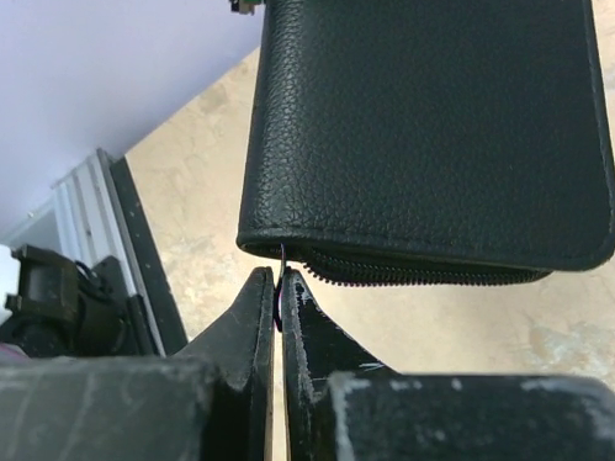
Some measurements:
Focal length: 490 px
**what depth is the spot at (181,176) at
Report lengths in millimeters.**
598 mm

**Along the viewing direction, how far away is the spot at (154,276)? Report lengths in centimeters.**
54.6 cm

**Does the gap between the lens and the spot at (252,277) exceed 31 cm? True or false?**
false

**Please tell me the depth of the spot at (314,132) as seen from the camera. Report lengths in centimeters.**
13.6 cm

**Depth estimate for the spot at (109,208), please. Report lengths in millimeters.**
626 mm

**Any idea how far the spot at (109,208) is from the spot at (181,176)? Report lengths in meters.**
0.115 m

